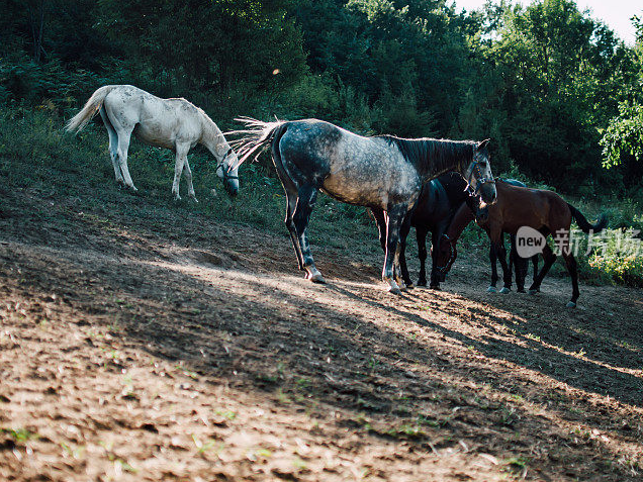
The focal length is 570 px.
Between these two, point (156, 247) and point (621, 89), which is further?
point (621, 89)

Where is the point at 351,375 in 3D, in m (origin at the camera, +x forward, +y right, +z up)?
(3.71, 0.20, -0.88)

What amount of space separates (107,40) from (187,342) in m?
17.0

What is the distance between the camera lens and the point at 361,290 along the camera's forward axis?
6954mm

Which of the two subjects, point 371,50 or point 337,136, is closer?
point 337,136

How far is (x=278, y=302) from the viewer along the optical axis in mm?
5194

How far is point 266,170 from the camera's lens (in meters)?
15.9

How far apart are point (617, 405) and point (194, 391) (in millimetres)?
3468

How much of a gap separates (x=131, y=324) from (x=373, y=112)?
707 inches

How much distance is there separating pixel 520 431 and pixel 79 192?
8.26 meters

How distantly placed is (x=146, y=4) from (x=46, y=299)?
14041 mm

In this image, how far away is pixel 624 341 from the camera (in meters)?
7.41

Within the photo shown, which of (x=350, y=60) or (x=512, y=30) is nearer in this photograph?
(x=350, y=60)

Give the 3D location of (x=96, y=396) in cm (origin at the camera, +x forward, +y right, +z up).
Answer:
(266, -104, -72)

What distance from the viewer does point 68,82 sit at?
15.6 m

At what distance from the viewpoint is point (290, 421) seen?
111 inches

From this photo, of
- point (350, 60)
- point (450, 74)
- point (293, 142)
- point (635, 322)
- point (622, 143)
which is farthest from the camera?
point (450, 74)

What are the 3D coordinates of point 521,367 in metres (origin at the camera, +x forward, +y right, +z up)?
(4.94, 1.75, -1.11)

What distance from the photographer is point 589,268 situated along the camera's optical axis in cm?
1278

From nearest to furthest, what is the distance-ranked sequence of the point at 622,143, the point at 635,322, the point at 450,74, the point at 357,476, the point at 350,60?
the point at 357,476 → the point at 635,322 → the point at 622,143 → the point at 350,60 → the point at 450,74

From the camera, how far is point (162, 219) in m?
9.38

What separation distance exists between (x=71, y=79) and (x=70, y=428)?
15.1 meters

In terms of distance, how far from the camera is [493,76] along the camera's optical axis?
29.3m
